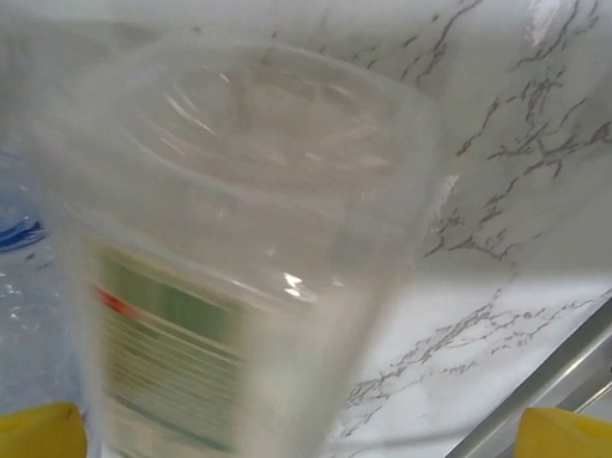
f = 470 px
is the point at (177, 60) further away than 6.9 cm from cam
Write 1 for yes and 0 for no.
1
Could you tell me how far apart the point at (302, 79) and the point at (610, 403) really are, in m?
0.160
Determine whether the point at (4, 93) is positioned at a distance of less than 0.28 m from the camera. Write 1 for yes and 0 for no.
1
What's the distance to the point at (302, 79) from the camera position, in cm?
11.0
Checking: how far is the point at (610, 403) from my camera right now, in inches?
6.7
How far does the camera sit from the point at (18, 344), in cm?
16.8
